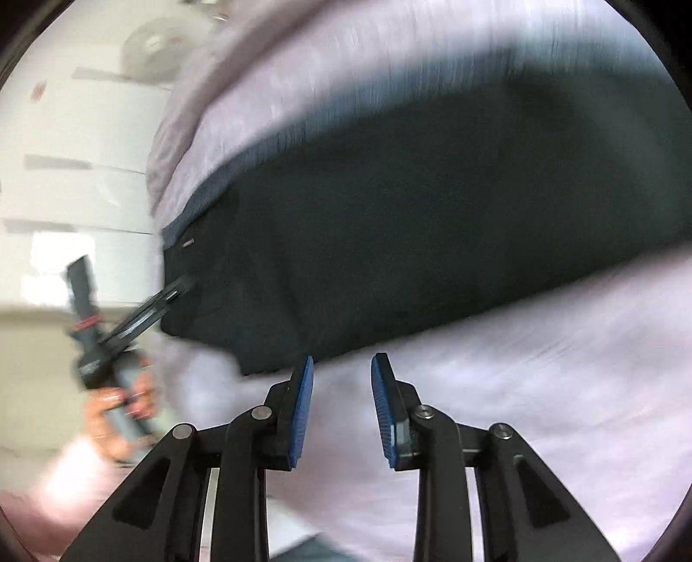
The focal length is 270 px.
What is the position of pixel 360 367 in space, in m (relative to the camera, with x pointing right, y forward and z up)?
(0.012, 0.175, -0.050)

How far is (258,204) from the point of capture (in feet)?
0.810

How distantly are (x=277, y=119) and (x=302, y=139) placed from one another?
58mm

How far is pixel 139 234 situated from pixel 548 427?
5.248 feet

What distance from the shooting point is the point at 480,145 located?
131 millimetres

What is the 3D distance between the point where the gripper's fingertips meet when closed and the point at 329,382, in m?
0.067

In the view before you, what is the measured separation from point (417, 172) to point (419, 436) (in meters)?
0.153

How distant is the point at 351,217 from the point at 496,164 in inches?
4.18

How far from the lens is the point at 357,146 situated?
7.27 inches

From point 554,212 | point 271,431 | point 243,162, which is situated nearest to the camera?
point 271,431

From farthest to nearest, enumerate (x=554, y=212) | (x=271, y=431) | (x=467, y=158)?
1. (x=467, y=158)
2. (x=554, y=212)
3. (x=271, y=431)

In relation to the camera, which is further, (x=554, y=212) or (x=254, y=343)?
(x=254, y=343)

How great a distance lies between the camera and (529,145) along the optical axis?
4.33 inches

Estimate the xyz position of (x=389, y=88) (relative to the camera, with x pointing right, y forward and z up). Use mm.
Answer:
(38, 168, 168)

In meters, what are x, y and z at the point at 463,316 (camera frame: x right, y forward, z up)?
(0.066, 0.135, -0.012)

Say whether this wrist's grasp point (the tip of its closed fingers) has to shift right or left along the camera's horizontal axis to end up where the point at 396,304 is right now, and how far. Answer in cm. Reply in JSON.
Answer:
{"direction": "right", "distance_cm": 3.2}

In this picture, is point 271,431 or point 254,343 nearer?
point 271,431

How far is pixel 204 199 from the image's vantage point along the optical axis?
32.1cm

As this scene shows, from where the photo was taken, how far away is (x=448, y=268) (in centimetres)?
14.2

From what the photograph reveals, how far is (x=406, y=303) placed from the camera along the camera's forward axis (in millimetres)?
157

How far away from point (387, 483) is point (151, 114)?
2003 millimetres

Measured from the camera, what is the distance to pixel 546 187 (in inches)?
4.15

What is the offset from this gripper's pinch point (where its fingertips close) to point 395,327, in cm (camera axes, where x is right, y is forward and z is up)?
(3.1, 3.1, 1.5)

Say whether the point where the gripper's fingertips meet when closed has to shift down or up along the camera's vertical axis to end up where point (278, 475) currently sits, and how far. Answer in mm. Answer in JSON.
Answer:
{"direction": "down", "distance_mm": 150}

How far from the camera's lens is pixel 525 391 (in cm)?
10.8

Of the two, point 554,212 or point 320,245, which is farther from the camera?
point 320,245

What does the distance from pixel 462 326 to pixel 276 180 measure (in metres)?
0.207
